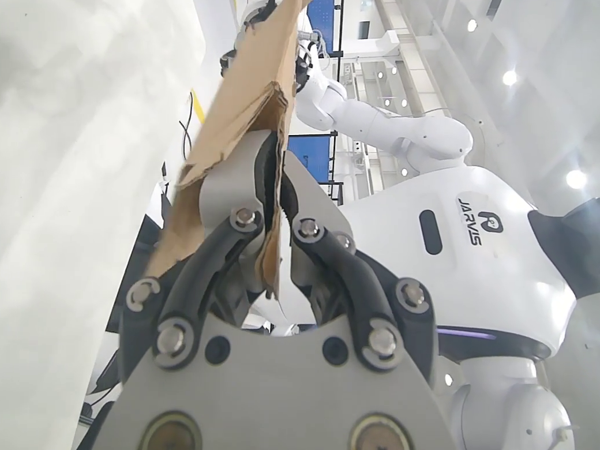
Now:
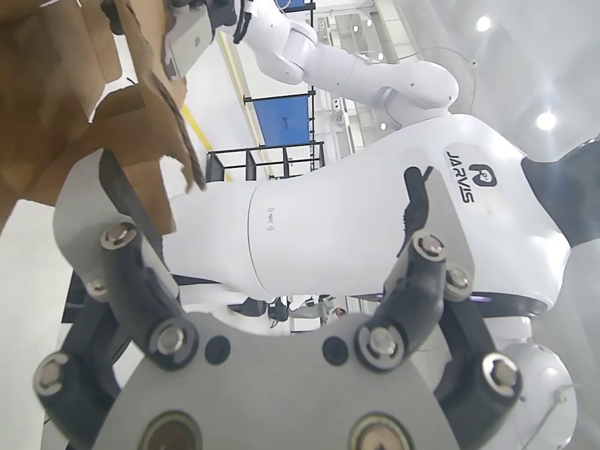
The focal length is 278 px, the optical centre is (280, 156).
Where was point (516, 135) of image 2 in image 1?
[543, 190]
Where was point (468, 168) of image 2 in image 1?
[477, 215]
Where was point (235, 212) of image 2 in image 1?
hidden
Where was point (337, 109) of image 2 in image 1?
[358, 151]
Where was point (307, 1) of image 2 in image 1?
[335, 48]
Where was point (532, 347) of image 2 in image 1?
[536, 388]
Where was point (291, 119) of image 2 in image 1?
[311, 157]
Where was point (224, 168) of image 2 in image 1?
hidden
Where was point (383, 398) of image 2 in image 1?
on the gripper
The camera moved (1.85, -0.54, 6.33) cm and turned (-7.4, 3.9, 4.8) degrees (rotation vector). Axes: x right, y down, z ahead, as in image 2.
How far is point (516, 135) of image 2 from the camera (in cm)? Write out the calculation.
Same point in image 1: (543, 190)
Lens distortion: too large to triangulate
Depth ≈ 372.3 cm
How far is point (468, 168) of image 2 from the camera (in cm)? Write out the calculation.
Same point in image 1: (477, 215)
Lens distortion: too large to triangulate
Depth ≈ 33.8 cm
